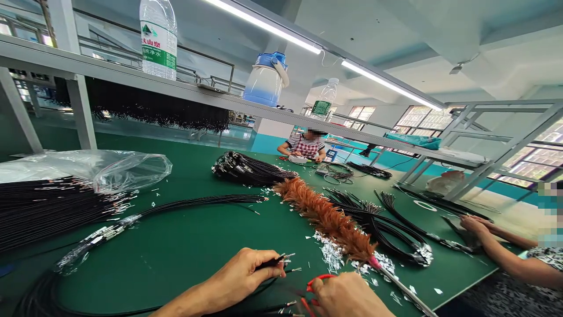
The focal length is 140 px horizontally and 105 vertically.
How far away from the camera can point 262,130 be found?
1.98 meters

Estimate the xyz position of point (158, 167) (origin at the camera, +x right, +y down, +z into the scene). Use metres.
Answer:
(-0.554, 0.056, 0.637)

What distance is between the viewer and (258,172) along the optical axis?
0.61 m

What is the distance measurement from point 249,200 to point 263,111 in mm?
432

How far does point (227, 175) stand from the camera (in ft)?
2.15

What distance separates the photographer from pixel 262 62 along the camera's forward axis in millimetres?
390

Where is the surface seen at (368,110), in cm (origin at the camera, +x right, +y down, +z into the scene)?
(507.7, -349.6, 768.4)

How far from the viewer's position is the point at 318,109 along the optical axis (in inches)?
18.72

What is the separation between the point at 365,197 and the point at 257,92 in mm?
956

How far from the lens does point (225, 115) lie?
6.012ft

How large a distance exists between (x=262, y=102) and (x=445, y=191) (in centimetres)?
212.8

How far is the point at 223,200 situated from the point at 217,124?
5.389 ft

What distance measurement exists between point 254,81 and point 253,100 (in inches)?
2.65

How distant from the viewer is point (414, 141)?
2.837ft

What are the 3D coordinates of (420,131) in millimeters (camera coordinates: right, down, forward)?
(5843, -1434, 5631)

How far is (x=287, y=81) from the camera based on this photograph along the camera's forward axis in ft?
1.44

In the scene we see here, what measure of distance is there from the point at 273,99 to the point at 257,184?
511 mm

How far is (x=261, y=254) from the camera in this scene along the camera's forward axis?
0.23 m
